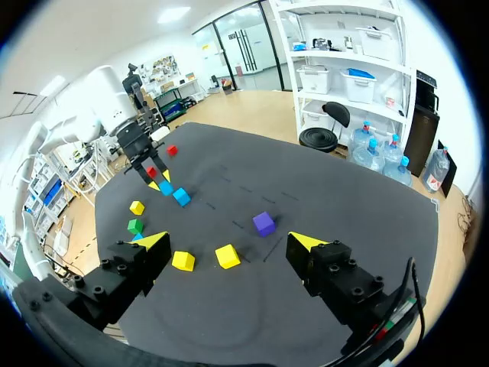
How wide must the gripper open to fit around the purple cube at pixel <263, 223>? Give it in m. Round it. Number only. 0.03
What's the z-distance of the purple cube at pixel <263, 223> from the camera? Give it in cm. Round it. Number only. 27
